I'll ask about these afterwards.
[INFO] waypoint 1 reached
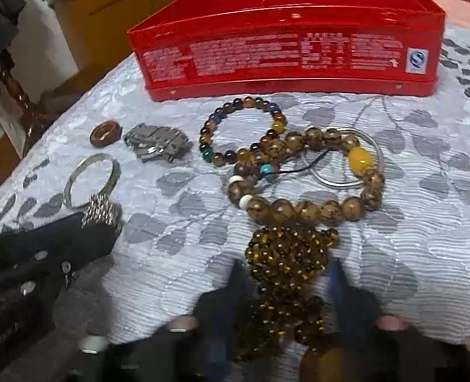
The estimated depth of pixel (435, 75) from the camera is 0.170 m.
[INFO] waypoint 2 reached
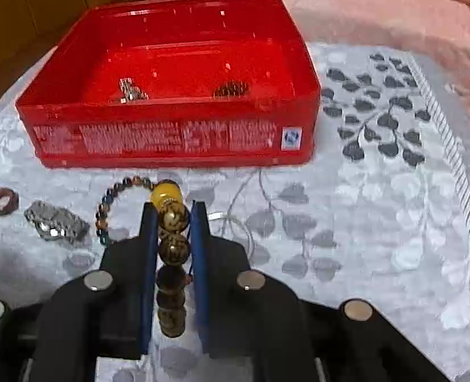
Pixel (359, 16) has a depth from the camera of 0.646 m.
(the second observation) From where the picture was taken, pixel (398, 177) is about 0.274 m away.
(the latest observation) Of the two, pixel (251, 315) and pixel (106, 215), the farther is pixel (106, 215).
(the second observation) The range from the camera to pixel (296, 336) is 0.063 m.
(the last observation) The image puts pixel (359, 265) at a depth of 0.226 m.
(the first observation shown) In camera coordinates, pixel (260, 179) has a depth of 0.160 m.
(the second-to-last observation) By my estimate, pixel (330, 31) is 0.171 m from the camera.
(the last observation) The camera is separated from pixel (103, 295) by 0.070 m.
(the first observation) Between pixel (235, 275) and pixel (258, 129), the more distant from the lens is pixel (258, 129).
